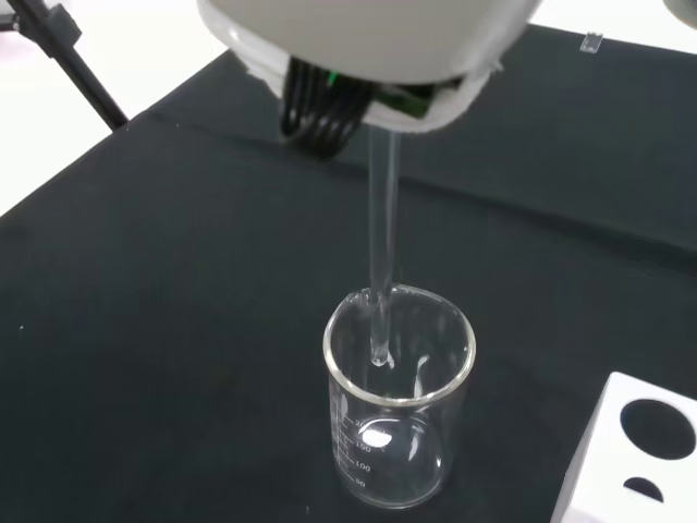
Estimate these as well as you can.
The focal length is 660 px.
* **the rack @ (637, 459) distance to camera:** 274 mm
* **the point at (475, 423) camera depth:** 384 mm
* **the point at (256, 246) observed depth:** 496 mm
* **the point at (479, 481) to the rack @ (637, 459) straight line:** 104 mm
* **the point at (670, 276) depth:** 468 mm
* **straight-line distance the point at (256, 246) to the point at (501, 281):** 180 mm
* **the point at (479, 481)/the point at (136, 167) closer to camera:** The point at (479, 481)
